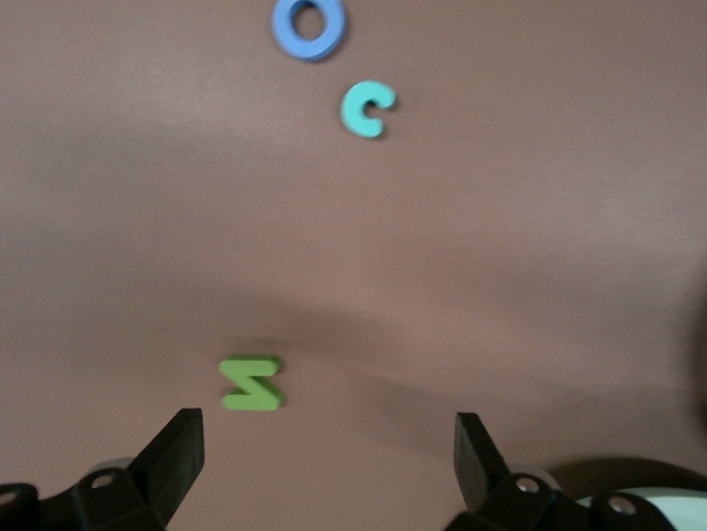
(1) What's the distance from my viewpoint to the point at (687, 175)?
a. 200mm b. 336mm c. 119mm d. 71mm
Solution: a.
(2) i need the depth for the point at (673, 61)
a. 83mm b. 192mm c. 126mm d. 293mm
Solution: b.
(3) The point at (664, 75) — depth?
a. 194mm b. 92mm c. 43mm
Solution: a.
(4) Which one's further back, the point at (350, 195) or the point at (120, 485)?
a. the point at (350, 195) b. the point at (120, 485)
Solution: a.
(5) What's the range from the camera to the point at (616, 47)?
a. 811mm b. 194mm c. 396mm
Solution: b.
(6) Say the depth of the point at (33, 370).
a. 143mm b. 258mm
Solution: b.
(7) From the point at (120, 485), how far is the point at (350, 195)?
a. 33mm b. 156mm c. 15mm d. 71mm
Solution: b.
